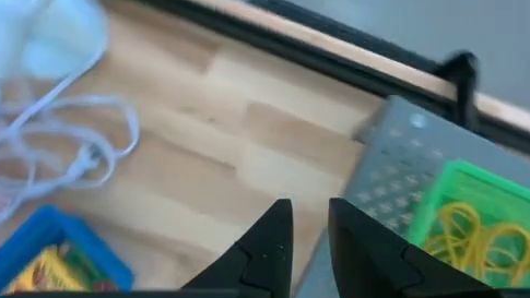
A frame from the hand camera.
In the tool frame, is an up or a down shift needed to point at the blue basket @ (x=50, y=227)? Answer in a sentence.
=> The gripper should go down.
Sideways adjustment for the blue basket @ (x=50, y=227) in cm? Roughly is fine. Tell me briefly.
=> Best guess: 23 cm to the left.
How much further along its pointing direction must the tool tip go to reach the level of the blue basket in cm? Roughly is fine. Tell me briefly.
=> Still 19 cm.
